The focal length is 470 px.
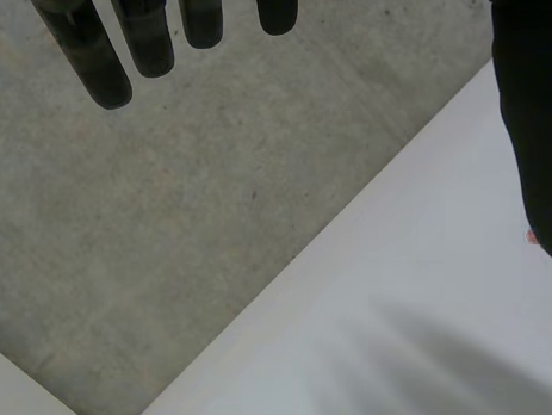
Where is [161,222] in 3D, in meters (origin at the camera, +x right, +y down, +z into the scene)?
(-0.147, 0.019, 0.609)

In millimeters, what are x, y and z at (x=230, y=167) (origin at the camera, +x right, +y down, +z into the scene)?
(-59, -52, 618)

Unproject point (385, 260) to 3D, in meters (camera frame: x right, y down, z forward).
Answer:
(0.098, 0.047, 0.413)

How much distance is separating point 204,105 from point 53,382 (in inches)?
15.82

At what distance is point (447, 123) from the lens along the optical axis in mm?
589

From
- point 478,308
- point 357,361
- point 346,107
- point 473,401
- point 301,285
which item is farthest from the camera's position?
point 346,107

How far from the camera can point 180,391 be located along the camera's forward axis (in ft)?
1.849

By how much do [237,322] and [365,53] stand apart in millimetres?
400

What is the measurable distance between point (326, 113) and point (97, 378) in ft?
1.508

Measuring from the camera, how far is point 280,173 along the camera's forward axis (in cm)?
62.9

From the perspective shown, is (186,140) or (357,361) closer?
(357,361)

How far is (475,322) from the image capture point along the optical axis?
0.261 m

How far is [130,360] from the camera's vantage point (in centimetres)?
61.5

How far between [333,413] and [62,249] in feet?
1.406

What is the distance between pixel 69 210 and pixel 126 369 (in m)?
0.218

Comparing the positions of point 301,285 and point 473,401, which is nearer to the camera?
point 473,401

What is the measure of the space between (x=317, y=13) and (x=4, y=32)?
15.15 inches

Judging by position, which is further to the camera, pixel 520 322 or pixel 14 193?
pixel 14 193

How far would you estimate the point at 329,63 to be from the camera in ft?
2.064

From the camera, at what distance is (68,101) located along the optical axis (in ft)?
1.899

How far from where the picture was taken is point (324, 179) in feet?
2.099

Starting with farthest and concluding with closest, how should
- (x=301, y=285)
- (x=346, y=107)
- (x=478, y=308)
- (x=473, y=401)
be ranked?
(x=346, y=107) → (x=301, y=285) → (x=478, y=308) → (x=473, y=401)

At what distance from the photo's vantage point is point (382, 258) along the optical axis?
1.391ft
